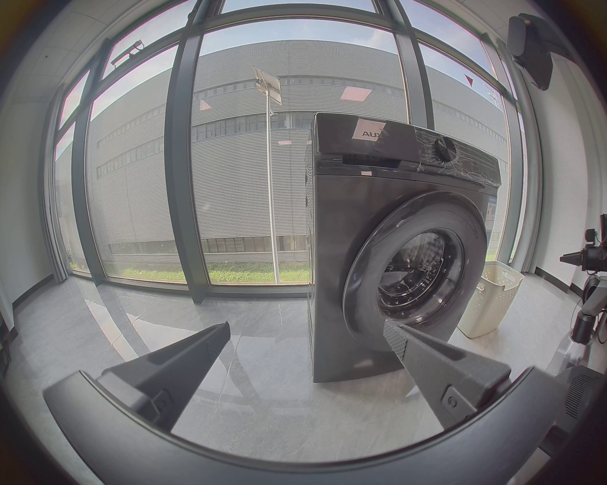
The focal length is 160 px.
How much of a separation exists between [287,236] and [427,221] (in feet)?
2.588

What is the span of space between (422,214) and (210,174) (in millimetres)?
1068

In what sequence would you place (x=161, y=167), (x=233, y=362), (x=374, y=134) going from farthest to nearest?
(x=161, y=167), (x=233, y=362), (x=374, y=134)

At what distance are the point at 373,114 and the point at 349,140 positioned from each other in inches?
33.73

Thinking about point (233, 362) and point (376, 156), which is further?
point (233, 362)

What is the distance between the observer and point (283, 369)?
1.908 feet

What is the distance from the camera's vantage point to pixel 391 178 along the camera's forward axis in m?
0.288

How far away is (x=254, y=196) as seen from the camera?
934 millimetres

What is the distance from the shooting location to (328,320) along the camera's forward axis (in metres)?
0.394

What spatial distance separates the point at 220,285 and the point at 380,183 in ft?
3.908

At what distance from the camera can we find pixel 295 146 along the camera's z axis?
846 millimetres

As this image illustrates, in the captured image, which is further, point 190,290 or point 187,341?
point 190,290

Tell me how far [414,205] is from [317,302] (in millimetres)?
310

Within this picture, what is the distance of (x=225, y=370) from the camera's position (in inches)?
21.78

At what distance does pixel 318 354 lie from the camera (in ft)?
1.442

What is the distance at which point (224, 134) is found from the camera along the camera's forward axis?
809 mm

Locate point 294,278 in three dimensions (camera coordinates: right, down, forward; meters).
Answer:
(-0.055, 0.248, 1.110)

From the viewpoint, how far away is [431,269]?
1.460 ft

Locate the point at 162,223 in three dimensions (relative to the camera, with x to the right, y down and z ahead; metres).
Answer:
(-0.994, -0.135, 0.937)

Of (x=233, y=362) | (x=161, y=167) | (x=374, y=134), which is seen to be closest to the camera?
(x=374, y=134)

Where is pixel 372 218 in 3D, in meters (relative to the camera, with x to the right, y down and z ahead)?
(0.141, -0.048, 0.315)

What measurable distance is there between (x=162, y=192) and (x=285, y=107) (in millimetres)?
959

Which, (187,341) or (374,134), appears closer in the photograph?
(187,341)
